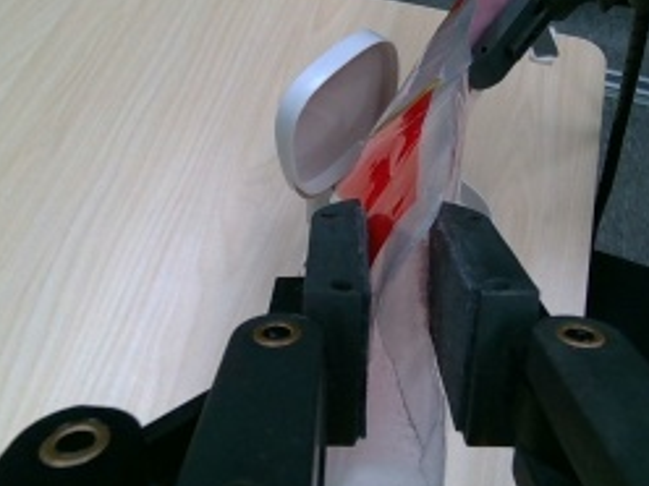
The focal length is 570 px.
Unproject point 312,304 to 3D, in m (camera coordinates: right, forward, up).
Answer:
(-0.002, 0.085, -0.009)

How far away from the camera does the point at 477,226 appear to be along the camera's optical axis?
0.108 m

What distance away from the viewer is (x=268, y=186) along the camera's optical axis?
0.431 meters

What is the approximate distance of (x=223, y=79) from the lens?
1.578 feet

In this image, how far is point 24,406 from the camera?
1.186 ft

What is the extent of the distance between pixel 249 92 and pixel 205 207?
113 millimetres

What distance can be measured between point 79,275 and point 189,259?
75 millimetres

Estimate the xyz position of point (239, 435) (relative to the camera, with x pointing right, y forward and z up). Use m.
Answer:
(-0.009, 0.060, -0.020)

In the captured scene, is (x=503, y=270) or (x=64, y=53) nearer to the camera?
(x=503, y=270)

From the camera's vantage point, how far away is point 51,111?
1.542 feet

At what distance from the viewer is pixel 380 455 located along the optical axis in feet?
0.358

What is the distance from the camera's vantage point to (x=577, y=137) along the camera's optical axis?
17.41 inches

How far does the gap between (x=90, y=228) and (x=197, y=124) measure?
0.115m

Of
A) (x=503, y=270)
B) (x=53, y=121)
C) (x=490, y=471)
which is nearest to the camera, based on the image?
(x=503, y=270)

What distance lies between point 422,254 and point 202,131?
37.1cm

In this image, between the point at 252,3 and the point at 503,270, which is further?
the point at 252,3

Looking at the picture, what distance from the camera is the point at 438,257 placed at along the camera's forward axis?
104 millimetres
